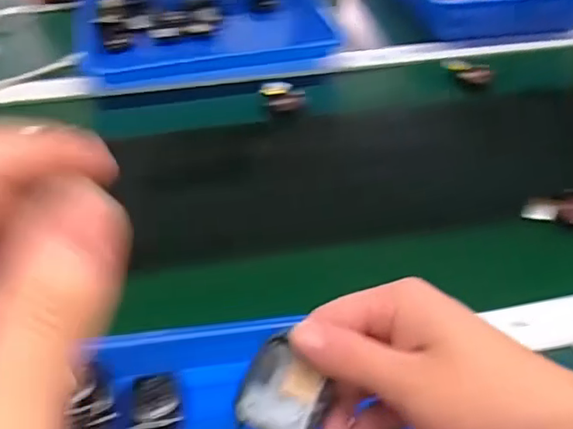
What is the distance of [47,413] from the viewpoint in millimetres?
119

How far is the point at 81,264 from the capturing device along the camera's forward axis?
125mm

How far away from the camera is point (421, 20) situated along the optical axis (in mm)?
806

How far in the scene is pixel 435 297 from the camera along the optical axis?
26.4cm

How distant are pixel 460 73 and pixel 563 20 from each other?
237mm

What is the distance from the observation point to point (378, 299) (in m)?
0.268

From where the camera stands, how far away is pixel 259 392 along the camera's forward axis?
26.4 cm

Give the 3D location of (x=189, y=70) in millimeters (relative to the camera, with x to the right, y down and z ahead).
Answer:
(-124, -183, 729)

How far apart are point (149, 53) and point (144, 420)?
49.6cm

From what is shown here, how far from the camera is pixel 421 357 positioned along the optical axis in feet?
0.798

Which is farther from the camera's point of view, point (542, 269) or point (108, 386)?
point (542, 269)

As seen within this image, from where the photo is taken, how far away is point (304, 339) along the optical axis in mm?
261

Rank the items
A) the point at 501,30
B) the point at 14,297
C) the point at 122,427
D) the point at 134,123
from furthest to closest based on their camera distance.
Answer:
1. the point at 501,30
2. the point at 134,123
3. the point at 122,427
4. the point at 14,297

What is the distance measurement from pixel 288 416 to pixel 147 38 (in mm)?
616

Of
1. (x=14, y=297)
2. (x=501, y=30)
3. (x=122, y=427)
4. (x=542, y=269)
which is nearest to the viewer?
(x=14, y=297)

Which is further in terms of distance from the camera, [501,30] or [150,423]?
[501,30]

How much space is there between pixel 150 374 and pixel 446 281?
680 mm

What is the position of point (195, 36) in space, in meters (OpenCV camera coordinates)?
(-0.121, -0.238, 0.761)

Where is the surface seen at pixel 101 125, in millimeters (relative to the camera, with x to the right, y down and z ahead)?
(-225, -109, 698)

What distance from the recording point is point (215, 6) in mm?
829

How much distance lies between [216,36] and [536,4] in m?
0.440

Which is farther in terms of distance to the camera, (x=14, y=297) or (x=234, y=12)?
(x=234, y=12)

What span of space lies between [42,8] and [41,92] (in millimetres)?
234
